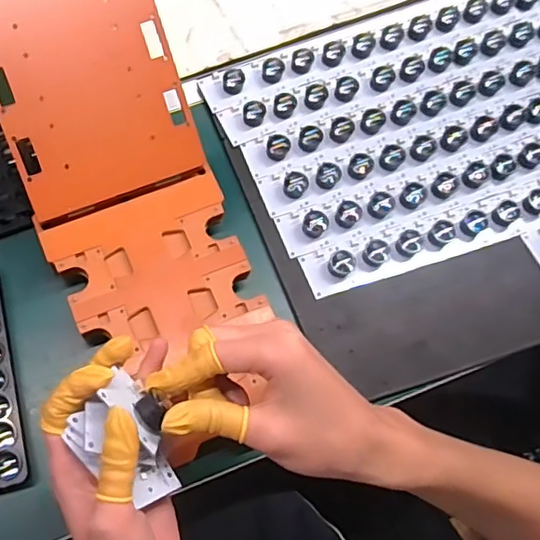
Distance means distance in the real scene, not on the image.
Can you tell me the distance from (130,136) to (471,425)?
0.88m

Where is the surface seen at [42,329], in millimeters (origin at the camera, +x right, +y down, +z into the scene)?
(-208, 54, 478)

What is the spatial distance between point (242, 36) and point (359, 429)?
1.498ft

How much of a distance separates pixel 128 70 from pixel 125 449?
33.5 centimetres

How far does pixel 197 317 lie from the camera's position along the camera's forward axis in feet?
1.55

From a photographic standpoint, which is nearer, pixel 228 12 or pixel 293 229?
pixel 293 229

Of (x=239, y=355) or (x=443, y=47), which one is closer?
(x=239, y=355)

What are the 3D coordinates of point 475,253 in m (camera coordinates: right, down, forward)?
(0.183, -0.013, 0.578)

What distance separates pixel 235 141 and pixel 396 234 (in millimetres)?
180

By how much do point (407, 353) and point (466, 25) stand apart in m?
0.37

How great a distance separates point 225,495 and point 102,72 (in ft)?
1.39

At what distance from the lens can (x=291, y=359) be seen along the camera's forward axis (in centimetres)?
30.6

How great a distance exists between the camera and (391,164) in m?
0.59

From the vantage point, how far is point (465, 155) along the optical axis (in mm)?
608

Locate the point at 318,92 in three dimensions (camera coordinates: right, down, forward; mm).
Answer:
(42, -177, 596)

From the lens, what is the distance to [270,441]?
12.06 inches

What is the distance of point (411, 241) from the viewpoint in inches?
21.51

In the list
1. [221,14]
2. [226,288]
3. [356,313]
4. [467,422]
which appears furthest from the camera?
[467,422]

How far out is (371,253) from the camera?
541mm

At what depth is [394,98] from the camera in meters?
0.62

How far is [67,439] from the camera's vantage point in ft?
0.97

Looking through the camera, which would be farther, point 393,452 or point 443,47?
point 443,47

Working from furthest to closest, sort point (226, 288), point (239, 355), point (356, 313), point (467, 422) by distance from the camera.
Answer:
point (467, 422) > point (356, 313) > point (226, 288) > point (239, 355)
